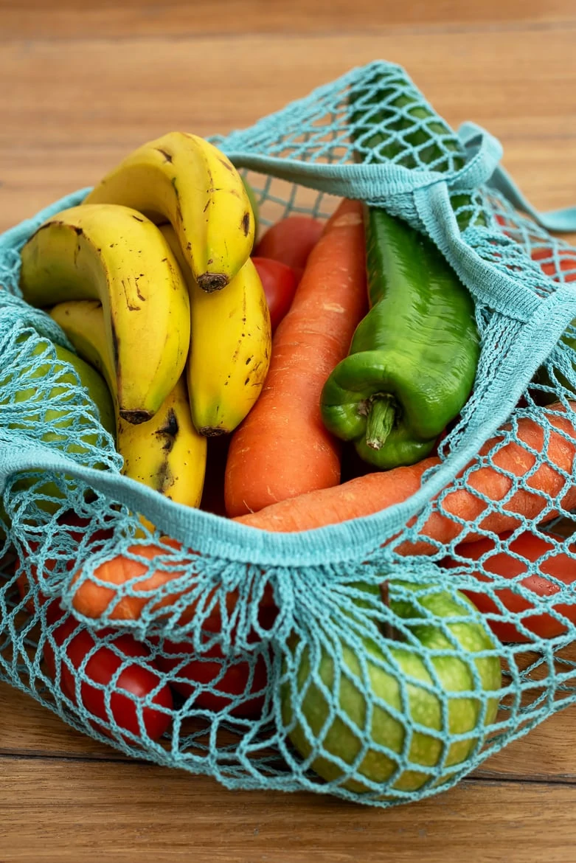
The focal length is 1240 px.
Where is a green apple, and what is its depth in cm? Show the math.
Location: (394, 692)
Endpoints: (294, 746), (493, 639)
Span in the image = √((493 - 294)² + (746 - 639)²) = 226 px
Actual span ≈ 7.5 cm
Distance = focal length × actual span / span in the image = 1240 × 7.5 / 226 = 41.2 cm
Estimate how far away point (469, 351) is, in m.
0.484
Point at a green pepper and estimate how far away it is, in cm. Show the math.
Location: (404, 298)
Endpoints: (401, 463), (404, 77)
Span in the image = √((404 - 401)² + (463 - 77)²) = 386 px
Actual span ≈ 15.2 cm
Distance = focal length × actual span / span in the image = 1240 × 15.2 / 386 = 48.8 cm
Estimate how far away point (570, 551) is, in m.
0.474
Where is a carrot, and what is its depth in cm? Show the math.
Location: (302, 377)
Endpoints: (258, 509), (356, 201)
Span in the image = √((356 - 258)² + (509 - 201)²) = 323 px
Actual span ≈ 13.3 cm
Distance = focal length × actual span / span in the image = 1240 × 13.3 / 323 = 51.1 cm
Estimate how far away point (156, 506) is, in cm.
42.4
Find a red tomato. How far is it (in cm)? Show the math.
Location: (106, 676)
Endpoints: (52, 630), (167, 726)
Span in the image = √((167 - 52)² + (726 - 630)²) = 150 px
Actual span ≈ 5.3 cm
Distance = focal length × actual span / span in the image = 1240 × 5.3 / 150 = 43.8 cm
